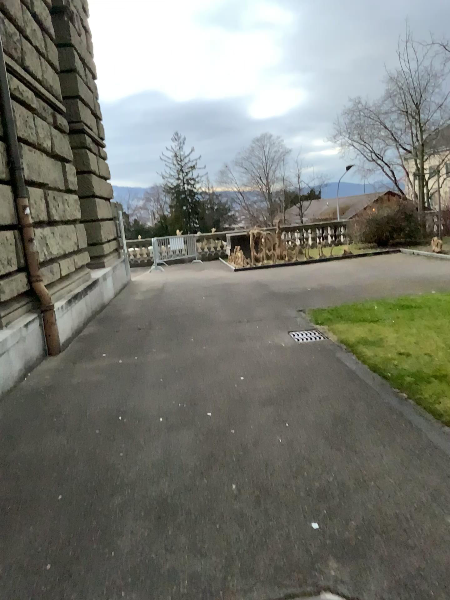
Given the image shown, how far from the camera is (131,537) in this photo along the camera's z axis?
248 cm

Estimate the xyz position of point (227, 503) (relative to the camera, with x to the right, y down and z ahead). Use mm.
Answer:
(18, 1147, 2719)

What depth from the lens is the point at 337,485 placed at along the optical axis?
282 centimetres

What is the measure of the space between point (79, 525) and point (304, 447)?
4.87 ft

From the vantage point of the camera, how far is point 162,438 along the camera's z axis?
359 centimetres

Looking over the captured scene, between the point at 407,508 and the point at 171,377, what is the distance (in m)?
2.83

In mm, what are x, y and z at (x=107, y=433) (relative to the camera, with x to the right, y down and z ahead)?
(-863, 1042, 3709)

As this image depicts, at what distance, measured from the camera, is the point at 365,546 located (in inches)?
90.3

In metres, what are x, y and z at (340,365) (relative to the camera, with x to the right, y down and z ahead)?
(1.15, 0.72, 4.97)

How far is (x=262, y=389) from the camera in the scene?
4480mm

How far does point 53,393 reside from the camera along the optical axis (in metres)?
4.67

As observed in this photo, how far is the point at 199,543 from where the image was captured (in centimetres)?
240

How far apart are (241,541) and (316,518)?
16.2 inches

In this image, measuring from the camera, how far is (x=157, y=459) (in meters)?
3.28

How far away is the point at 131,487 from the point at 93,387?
79.1 inches

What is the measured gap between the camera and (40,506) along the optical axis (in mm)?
2785
